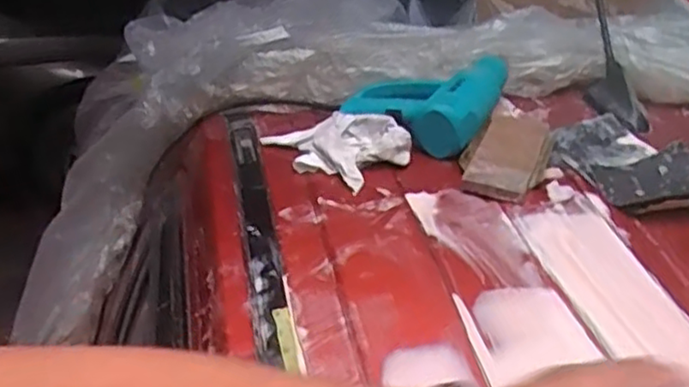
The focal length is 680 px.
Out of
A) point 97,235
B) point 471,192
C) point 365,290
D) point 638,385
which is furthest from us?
point 97,235

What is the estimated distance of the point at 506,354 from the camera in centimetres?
64.0

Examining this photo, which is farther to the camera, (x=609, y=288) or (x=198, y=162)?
(x=198, y=162)

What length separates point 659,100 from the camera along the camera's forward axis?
107.6 cm

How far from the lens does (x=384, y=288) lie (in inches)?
27.36

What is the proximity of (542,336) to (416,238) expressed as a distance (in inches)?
6.99

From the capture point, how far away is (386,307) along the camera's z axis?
675 mm

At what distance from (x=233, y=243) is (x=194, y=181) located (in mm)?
223

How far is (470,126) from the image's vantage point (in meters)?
0.88

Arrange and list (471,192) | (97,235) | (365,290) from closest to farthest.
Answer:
(365,290) < (471,192) < (97,235)

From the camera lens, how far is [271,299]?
0.69 m

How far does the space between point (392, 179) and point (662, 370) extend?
1.506 feet

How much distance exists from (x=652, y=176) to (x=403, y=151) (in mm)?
323

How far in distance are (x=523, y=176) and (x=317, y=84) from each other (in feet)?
1.13

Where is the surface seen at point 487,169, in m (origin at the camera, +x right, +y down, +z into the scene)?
(0.175, -0.029, 0.836)

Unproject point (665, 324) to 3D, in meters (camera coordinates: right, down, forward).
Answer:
(0.315, 0.128, 0.668)

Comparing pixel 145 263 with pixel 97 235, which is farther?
pixel 97 235

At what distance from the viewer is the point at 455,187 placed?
33.23 inches

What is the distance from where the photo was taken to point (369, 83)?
1004 millimetres

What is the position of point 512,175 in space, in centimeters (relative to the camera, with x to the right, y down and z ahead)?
(20.5, -2.2, 83.1)

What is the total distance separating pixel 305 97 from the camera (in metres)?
1.02

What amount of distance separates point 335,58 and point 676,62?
1.722ft

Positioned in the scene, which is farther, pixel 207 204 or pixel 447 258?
pixel 207 204
